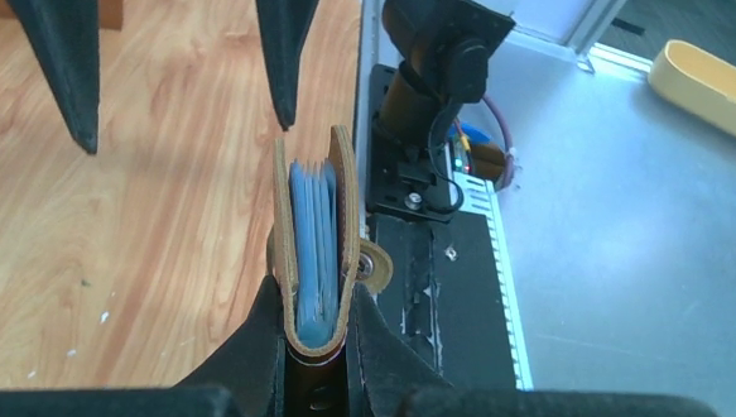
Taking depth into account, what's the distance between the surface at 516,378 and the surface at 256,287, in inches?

7.1

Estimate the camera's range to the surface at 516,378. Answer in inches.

14.3

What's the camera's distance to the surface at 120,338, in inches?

11.5

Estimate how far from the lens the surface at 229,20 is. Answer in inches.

21.3

